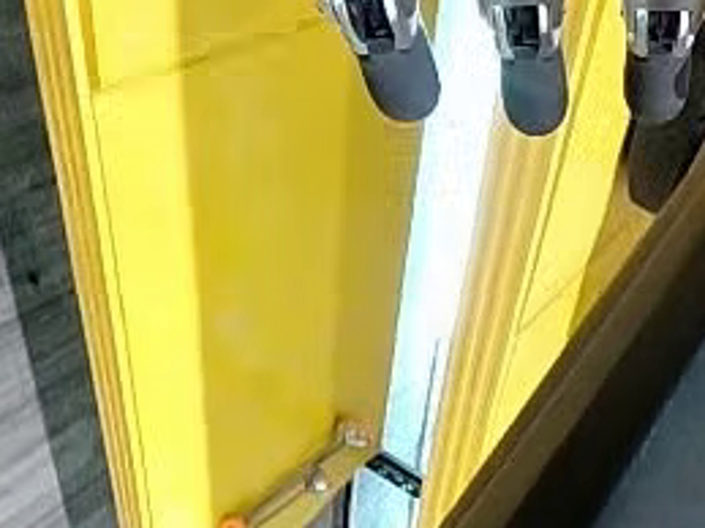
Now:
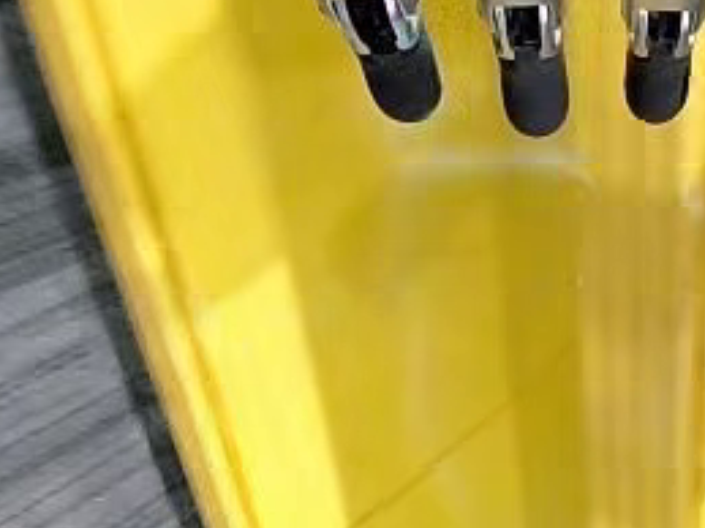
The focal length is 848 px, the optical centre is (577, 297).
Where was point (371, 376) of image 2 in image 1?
out of view
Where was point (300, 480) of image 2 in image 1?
out of view
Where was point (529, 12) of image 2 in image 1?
on the gripper
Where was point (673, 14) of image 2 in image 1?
on the gripper
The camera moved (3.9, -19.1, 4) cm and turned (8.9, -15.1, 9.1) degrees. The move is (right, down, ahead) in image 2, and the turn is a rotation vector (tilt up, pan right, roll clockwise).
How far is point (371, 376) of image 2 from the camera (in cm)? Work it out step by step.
Match in image 1: out of view, so can't triangulate
Estimated depth ≈ 57.7 cm
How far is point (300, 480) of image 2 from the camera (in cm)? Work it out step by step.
Match in image 1: out of view, so can't triangulate
Estimated depth ≈ 54.8 cm
